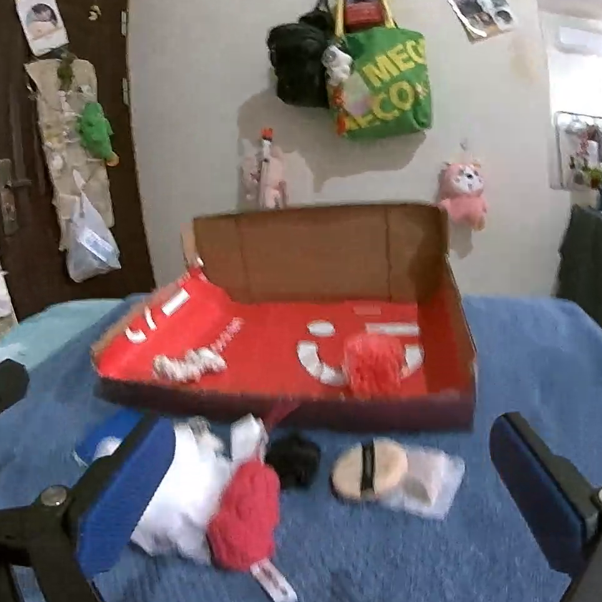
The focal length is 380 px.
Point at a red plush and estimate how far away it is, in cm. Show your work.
Position in the image: (373, 359)
Opposite edges: (342, 366), (403, 366)
Size in pixels = 403 - 342 = 61 px
Physical size ≈ 5.1 cm
Depth = focal length * physical size / size in pixels = 380 * 5.1 / 61 = 31.8 cm
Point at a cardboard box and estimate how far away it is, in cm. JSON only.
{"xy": [310, 277], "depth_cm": 53.1}
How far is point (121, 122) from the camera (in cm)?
138.2
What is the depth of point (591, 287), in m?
1.037
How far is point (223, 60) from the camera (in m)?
1.268
